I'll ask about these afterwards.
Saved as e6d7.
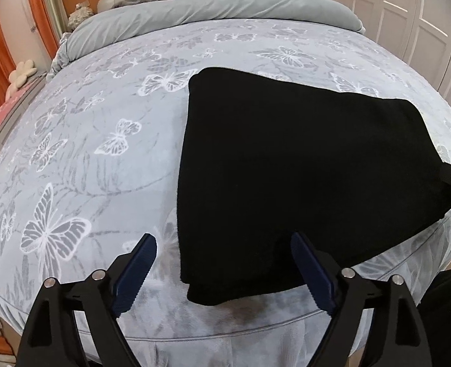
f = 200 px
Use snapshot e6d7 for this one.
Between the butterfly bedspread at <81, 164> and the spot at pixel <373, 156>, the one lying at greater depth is the butterfly bedspread at <81, 164>.
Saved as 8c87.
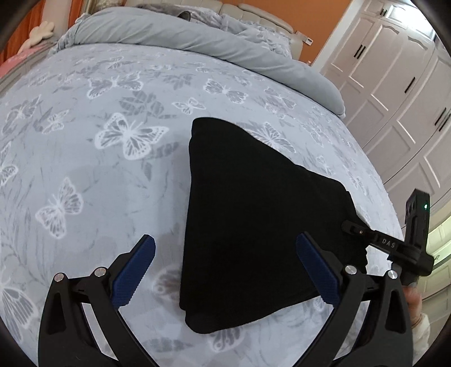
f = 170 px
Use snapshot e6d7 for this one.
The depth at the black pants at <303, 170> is 13.8 centimetres.
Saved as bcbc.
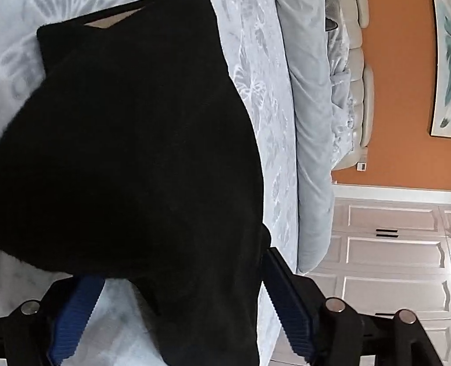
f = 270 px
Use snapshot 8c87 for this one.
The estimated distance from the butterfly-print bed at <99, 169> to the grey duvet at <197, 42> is 73.9 centimetres.
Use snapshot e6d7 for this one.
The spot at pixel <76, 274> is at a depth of 13.8 centimetres.
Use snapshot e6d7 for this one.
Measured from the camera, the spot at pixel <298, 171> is 13.8 centimetres away.
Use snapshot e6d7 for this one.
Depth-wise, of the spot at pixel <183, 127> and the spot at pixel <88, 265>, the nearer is the spot at pixel <88, 265>.
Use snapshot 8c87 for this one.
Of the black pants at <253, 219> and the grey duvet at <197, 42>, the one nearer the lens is the black pants.
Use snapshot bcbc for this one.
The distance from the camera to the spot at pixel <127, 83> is 13.5 centimetres.
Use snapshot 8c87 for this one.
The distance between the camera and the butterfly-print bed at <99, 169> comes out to 18.1 centimetres.
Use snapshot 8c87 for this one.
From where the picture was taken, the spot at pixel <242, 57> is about 64.7 centimetres away.
